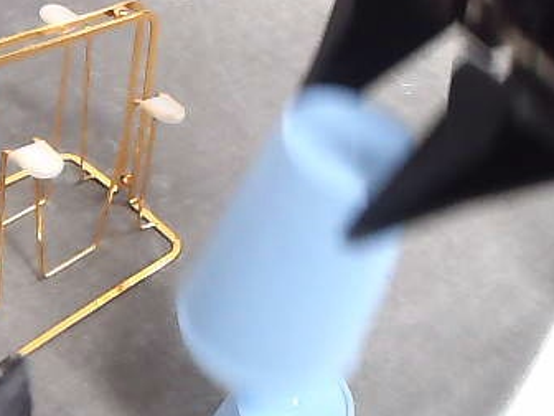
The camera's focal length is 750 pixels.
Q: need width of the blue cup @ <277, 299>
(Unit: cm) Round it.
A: About 7 centimeters
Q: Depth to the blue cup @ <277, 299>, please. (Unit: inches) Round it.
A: About 11 inches
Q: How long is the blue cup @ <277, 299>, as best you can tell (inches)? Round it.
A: About 5 inches
